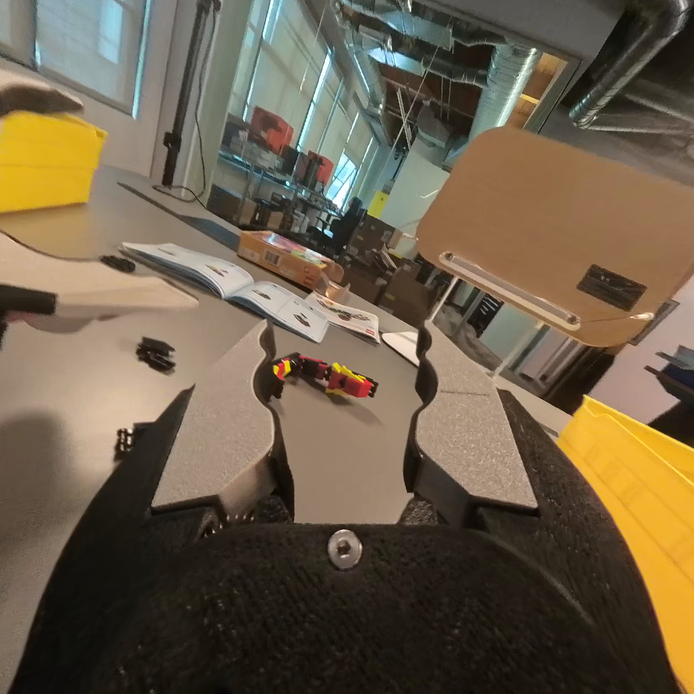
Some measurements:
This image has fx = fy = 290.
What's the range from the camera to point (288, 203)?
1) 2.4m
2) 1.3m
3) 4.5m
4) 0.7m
3) 4.5m

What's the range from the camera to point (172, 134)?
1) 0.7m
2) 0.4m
1) 0.7m

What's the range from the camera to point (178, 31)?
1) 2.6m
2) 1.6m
1) 2.6m

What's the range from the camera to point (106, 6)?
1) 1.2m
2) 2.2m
2) 2.2m

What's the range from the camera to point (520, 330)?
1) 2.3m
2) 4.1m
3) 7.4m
2) 4.1m

